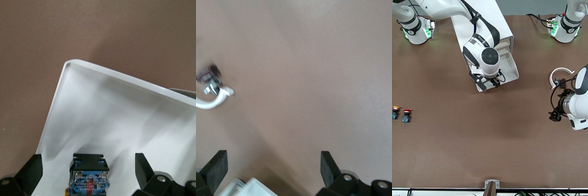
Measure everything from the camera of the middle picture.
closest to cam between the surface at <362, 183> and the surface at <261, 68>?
The closer one is the surface at <362, 183>.

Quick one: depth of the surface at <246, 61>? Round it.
About 39 cm.

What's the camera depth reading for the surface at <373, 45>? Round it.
Somewhere near 32 cm.

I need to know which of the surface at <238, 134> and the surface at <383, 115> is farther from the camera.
The surface at <238, 134>, by depth.

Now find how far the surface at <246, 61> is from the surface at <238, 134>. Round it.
Close to 23 cm.

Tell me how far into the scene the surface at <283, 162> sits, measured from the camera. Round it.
I'd estimate 47 cm.

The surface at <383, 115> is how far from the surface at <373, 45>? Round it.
It comes to 16 cm.

